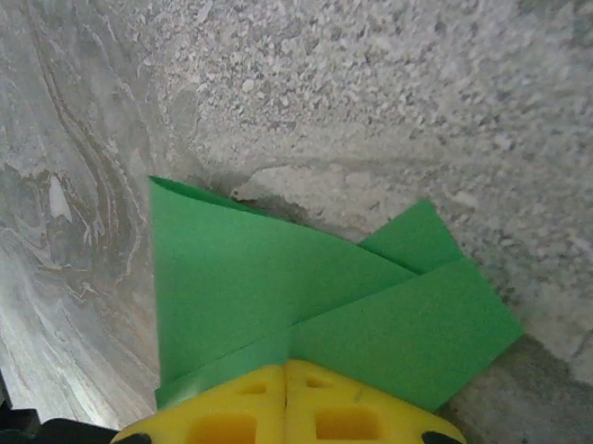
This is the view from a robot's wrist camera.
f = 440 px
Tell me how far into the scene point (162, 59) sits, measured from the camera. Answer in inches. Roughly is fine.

4 in.

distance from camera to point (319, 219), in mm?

83 mm.

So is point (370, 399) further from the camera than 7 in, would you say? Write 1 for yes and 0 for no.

0

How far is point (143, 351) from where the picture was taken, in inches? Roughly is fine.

6 in.

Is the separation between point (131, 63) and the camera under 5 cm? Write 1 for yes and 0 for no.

0

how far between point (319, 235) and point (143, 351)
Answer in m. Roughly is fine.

0.09 m.

